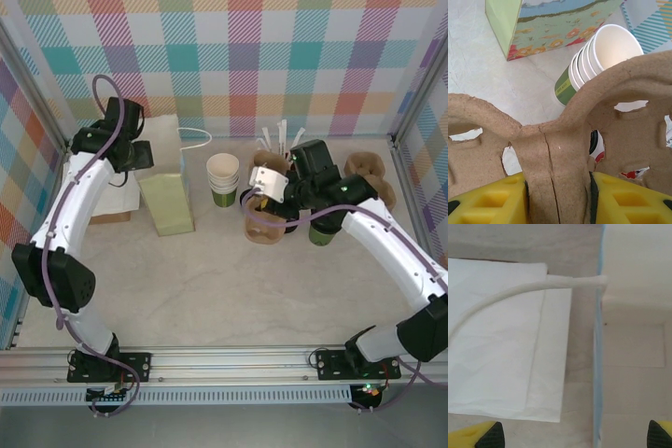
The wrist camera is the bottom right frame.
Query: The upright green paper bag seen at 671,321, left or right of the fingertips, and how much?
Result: Right 142mm
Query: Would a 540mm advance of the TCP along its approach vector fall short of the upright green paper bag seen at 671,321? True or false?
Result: False
